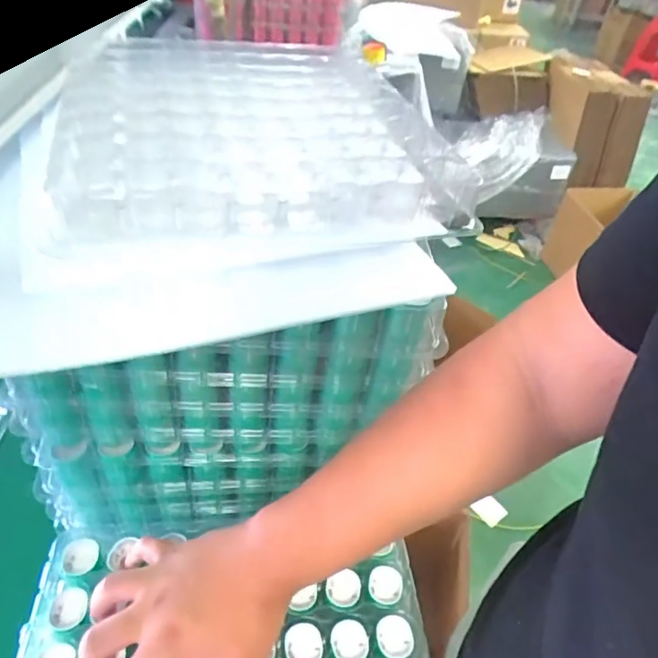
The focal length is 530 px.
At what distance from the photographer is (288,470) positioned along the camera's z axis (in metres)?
0.494

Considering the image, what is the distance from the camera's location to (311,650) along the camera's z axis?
1.341ft

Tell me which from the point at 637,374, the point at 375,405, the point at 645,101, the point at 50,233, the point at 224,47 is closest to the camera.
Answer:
the point at 637,374

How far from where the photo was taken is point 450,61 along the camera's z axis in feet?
8.123

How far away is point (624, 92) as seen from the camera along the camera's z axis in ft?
7.146

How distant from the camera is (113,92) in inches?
17.39

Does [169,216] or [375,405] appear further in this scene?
[375,405]

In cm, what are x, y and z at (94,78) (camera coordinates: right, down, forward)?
(-19.6, -20.9, 44.0)

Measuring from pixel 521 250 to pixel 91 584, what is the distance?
2487 millimetres

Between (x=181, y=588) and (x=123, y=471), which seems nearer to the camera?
(x=181, y=588)

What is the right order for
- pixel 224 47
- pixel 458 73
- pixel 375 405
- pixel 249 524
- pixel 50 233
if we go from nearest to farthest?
pixel 50 233, pixel 249 524, pixel 375 405, pixel 224 47, pixel 458 73

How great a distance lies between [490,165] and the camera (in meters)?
2.281

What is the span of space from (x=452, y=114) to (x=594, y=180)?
735 mm

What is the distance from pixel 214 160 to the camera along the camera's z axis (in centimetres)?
38.8

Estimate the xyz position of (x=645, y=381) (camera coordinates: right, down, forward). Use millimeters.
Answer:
(121, 20, 201)

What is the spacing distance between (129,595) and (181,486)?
12.0 cm

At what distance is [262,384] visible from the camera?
41.7 cm

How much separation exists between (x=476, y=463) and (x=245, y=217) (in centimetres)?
23.6

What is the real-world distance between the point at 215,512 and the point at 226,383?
17.2 centimetres

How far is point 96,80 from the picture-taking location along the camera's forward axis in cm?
44.0

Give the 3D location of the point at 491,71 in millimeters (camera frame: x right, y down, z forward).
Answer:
(767, -1214, 2490)

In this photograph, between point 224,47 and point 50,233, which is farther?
point 224,47

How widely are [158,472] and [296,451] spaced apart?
4.95 inches
